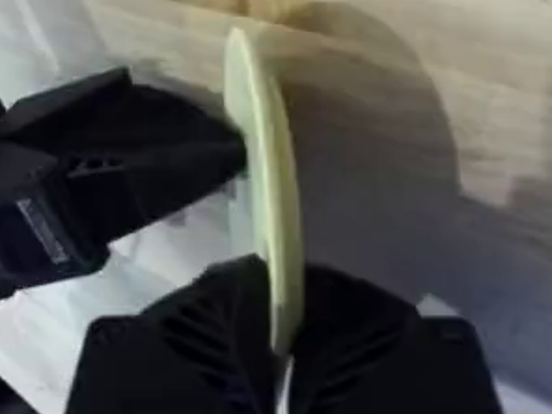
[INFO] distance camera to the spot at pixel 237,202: 251 mm
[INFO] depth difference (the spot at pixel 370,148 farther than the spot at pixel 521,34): 45 mm
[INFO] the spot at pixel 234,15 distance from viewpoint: 234 mm
